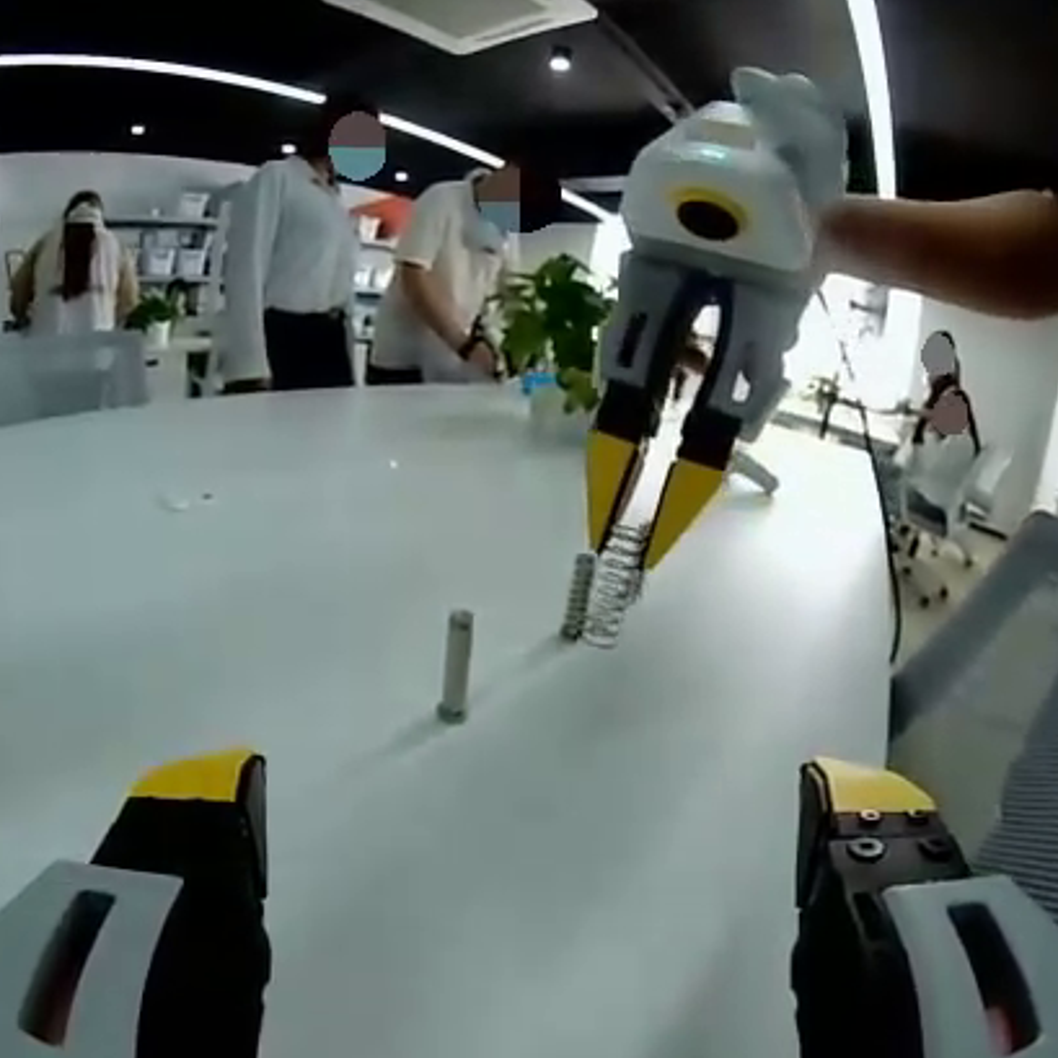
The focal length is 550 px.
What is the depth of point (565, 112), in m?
3.68
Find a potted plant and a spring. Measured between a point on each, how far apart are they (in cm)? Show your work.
Potted plant: pixel (151, 316), depth ≈ 241.1 cm
Spring: pixel (616, 583), depth ≈ 21.9 cm
Difference across the image ≈ 256.5 cm
Depth difference = 241.1 - 21.9 = 219.2 cm
Distance = sqrt(difference across the image^2 + depth difference^2) = sqrt(256.5^2 + 219.2^2) = 337.4 cm
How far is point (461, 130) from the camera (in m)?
4.13
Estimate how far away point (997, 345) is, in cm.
346.0
